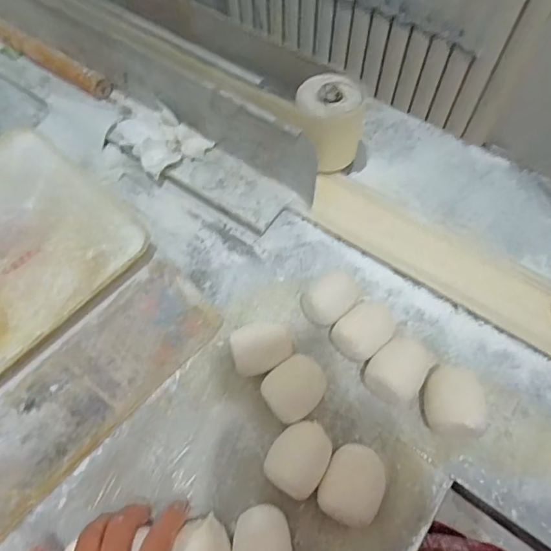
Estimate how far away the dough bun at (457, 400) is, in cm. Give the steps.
Opposite edges: (452, 364), (452, 435)
True size ≈ 6.9 cm
Size in pixels = 435 - 364 = 71 px
Focal length ≈ 440 px
Distance = focal length × true size / size in pixels = 440 × 6.9 / 71 = 42.8 cm
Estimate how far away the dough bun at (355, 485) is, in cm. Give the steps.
Opposite edges: (370, 448), (337, 521)
True size ≈ 7.3 cm
Size in pixels = √((370 - 337)² + (521 - 448)²) = 80 px
Distance = focal length × true size / size in pixels = 440 × 7.3 / 80 = 40.1 cm
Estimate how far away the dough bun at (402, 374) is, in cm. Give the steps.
Opposite edges: (414, 338), (381, 399)
True size ≈ 6.9 cm
Size in pixels = √((414 - 381)² + (399 - 338)²) = 69 px
Distance = focal length × true size / size in pixels = 440 × 6.9 / 69 = 44.0 cm
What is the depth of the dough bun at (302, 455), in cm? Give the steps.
Opposite edges: (320, 424), (276, 487)
True size ≈ 7.2 cm
Size in pixels = √((320 - 276)² + (487 - 424)²) = 77 px
Distance = focal length × true size / size in pixels = 440 × 7.2 / 77 = 41.1 cm
